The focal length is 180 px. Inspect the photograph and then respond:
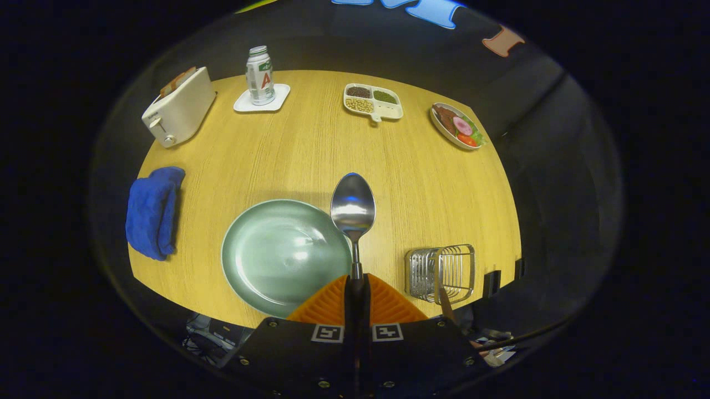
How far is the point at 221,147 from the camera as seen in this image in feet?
0.880

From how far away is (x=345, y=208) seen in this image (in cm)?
13.2

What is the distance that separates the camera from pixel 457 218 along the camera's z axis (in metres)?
0.359

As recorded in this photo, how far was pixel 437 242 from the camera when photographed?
327 mm

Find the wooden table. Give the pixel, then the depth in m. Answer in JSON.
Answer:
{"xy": [310, 150], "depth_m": 0.321}

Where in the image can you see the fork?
(444, 297)

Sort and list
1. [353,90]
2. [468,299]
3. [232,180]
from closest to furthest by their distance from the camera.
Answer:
[232,180]
[468,299]
[353,90]

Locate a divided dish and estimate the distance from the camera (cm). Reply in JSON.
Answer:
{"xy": [372, 101], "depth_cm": 39.6}

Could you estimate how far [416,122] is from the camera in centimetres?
43.2

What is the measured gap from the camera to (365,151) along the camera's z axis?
1.158 ft

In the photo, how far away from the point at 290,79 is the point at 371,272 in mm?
619

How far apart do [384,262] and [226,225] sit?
278mm

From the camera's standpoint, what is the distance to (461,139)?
16.75 inches

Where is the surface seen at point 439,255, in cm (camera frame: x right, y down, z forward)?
(10.4, 7.8, 20.8)

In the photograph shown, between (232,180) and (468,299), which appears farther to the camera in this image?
(468,299)

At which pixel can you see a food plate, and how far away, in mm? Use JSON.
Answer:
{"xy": [456, 126], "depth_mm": 434}

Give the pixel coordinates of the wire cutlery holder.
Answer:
(441, 272)

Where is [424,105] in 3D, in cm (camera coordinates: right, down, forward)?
(21.4, -37.7, 48.2)

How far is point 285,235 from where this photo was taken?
25.0cm

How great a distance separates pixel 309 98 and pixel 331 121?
0.116m

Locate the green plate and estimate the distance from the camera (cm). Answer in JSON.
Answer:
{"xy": [277, 255], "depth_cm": 23.8}

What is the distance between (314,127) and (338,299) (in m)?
0.363

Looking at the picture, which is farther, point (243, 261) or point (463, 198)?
point (463, 198)
